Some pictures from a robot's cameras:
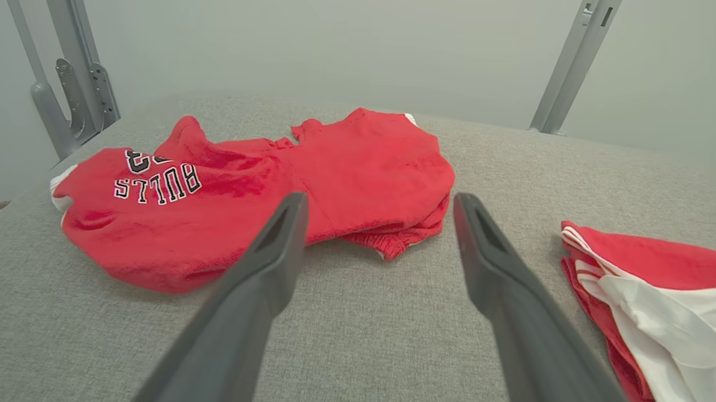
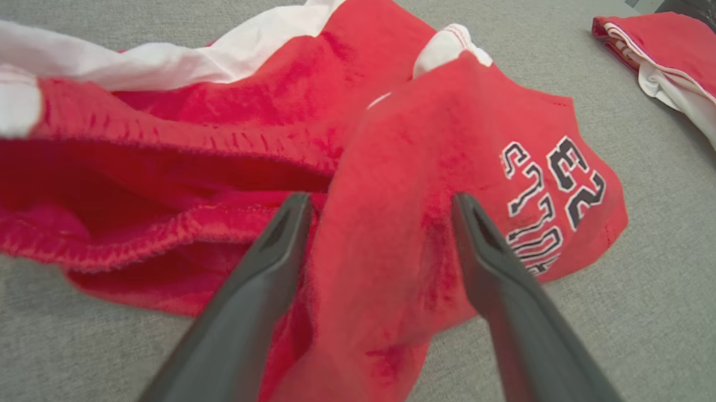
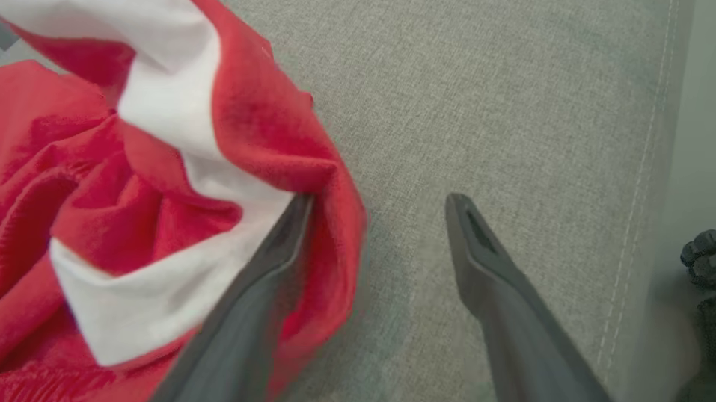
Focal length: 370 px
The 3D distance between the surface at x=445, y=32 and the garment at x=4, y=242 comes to 0.218 meters.
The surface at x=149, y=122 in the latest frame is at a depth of 0.085 meters.
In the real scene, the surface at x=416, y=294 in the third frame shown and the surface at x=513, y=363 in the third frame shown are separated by 0.078 meters, point to point.
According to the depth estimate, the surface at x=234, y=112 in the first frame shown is 0.443 meters from the camera.
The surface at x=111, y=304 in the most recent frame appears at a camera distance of 0.092 meters.
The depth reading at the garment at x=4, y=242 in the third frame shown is 0.132 meters.
